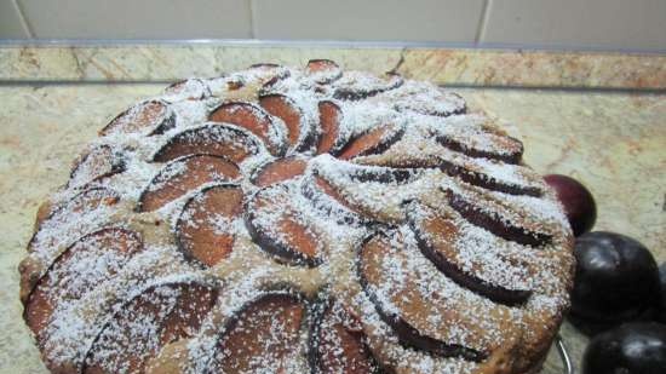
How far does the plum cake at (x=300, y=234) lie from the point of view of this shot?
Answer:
Looks like 37 cm.
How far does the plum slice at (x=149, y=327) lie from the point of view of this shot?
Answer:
Looks like 35 cm.
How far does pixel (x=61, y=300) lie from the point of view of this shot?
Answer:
Looks like 37 cm.
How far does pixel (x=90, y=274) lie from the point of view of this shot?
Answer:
Looks like 37 cm.
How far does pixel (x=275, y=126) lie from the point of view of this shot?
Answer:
Looks like 43 cm.
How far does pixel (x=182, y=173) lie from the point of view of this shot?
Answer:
Looks like 40 cm.
